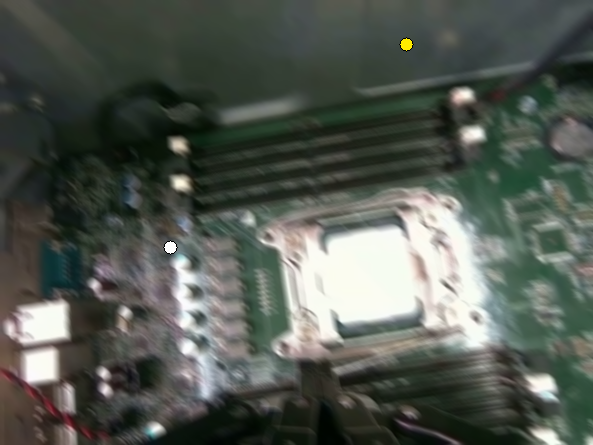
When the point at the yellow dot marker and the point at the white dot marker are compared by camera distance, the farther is the point at the white dot marker.
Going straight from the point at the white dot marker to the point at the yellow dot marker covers 15 cm.
